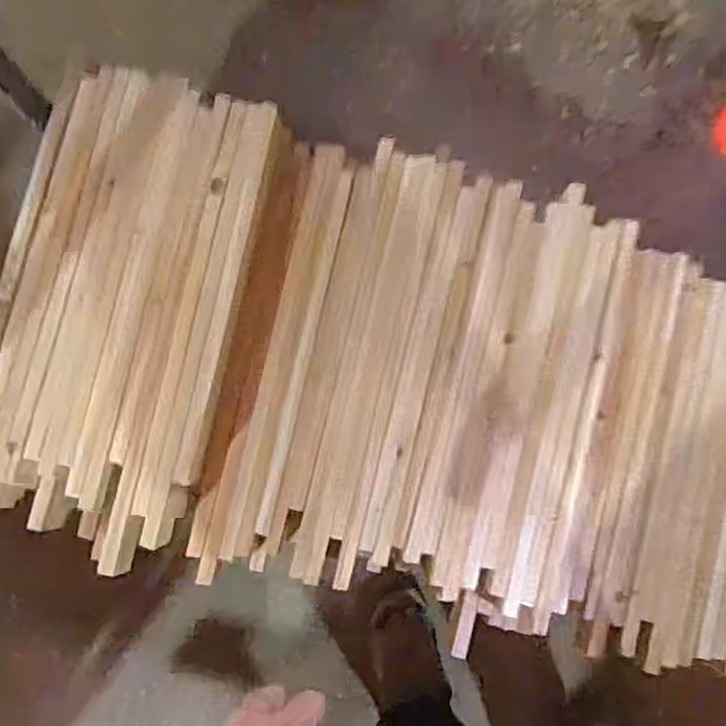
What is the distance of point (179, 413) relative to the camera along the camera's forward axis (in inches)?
32.97

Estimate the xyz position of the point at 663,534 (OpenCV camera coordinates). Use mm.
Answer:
(389, 224, 949)

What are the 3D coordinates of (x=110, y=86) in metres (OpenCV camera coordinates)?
(-0.306, -0.334, 0.891)

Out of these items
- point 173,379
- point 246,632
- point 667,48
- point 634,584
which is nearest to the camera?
point 173,379

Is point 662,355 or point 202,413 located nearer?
point 202,413

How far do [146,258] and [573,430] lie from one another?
558 millimetres

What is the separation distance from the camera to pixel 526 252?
918 mm

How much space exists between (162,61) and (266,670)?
1.095 m

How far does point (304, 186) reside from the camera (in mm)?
947

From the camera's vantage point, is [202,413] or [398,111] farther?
[398,111]

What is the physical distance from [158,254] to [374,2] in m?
0.772

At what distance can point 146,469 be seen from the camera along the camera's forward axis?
81.7cm

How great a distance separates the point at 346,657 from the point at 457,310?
0.613 metres

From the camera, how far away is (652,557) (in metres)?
0.946

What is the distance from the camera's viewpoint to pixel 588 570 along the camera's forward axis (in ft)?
3.094

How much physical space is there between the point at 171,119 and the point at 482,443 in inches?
21.48

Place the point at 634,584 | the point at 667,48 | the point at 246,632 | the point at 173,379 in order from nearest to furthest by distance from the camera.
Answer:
the point at 173,379
the point at 634,584
the point at 246,632
the point at 667,48

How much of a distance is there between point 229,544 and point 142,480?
0.140 metres

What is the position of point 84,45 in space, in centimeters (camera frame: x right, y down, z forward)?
(-51.7, -58.6, 136.6)

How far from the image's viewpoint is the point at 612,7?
50.32 inches

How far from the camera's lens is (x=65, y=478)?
829 millimetres

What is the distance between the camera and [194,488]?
87.3 cm

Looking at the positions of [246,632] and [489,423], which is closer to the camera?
[489,423]
